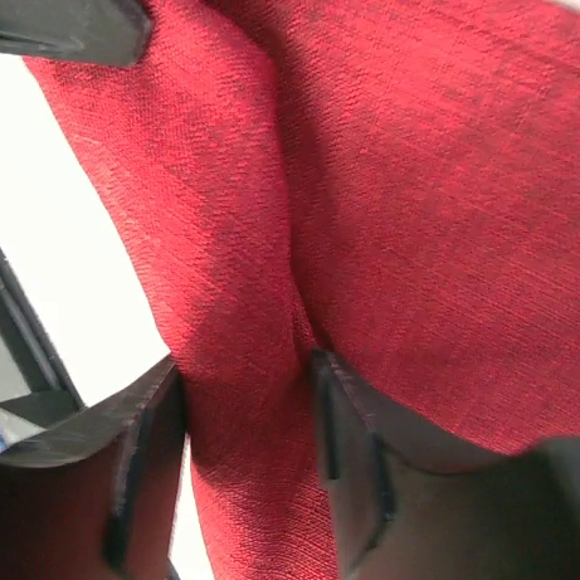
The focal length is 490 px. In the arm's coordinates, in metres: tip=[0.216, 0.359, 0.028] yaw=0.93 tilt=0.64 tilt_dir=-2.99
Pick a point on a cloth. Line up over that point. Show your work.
Cloth: pixel (413, 188)
Going straight down, the gripper lands at: (253, 360)
Offset right in the image ≈ 0.038 m
Offset up in the image ≈ 0.054 m
Image right, in the arm's axes = (cos(yaw), sin(yaw)) = (cos(0.93), sin(0.93)) = (0.598, 0.802)
Image up, in the arm's axes = (-sin(yaw), cos(yaw)) = (-0.802, 0.598)
Move = offset right × image right + offset up × image up = 0.038 × (0.598, 0.802) + 0.054 × (-0.802, 0.598) = (-0.021, 0.063) m
Target = tip + move = (0.216, 0.359) + (-0.021, 0.063) = (0.195, 0.422) m
Length of the move = √((-0.021)² + 0.063²) = 0.066 m
Lined up already (within 0.02 m)? 0.066 ≥ 0.02, so no
